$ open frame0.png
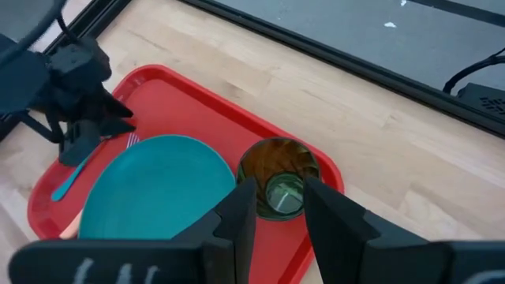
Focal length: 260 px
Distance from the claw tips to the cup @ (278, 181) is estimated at 0.258 m.
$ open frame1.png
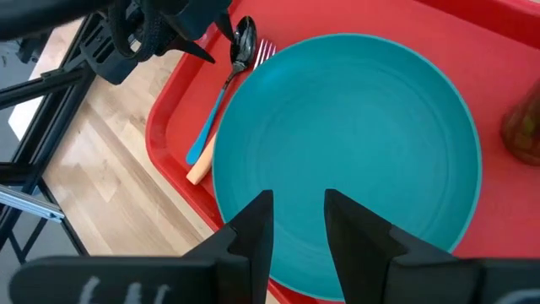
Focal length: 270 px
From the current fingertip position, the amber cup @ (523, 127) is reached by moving 0.170 m right, 0.006 m up and 0.092 m forward.
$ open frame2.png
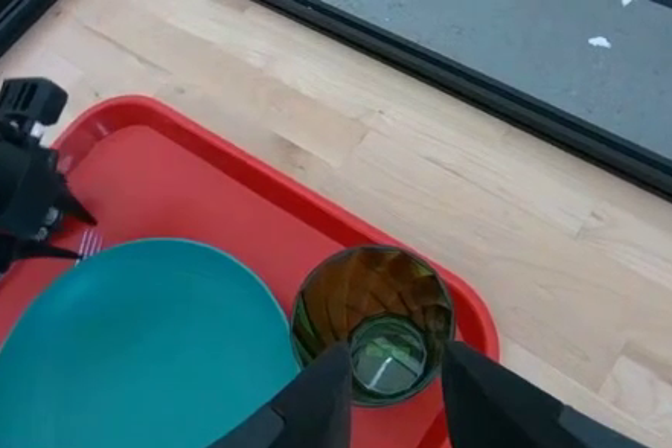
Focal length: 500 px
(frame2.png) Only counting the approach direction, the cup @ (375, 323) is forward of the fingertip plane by 0.225 m.
